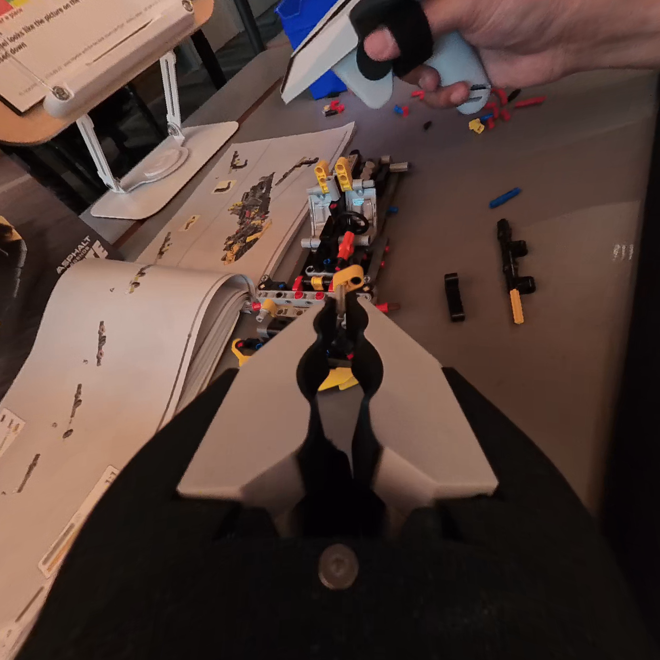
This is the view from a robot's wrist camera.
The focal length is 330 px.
Q: From the camera's point of view, is the spot at (169, 332) or the spot at (550, 551) farther away?
A: the spot at (169, 332)
Q: does the spot at (141, 13) exceed 80 centimetres in distance from the camera
(Y/N)
A: N
Q: Estimate the distance between the camera and the spot at (2, 425). Round it. Write numbers in words.
A: twenty-nine centimetres
Q: What is the depth value of the spot at (437, 82)? Round it. Write numbers in words.
A: twenty-five centimetres
Q: What's the depth to the spot at (285, 392)? Round it. Write numbers in words.
A: nine centimetres
Q: From the camera, how far is the spot at (501, 58)? Round it. Write numbers in words.
A: twenty-four centimetres
Q: Using depth, how far is the spot at (501, 58) from the spot at (2, 425)? Round it. Write numbers in words.
A: fifty centimetres
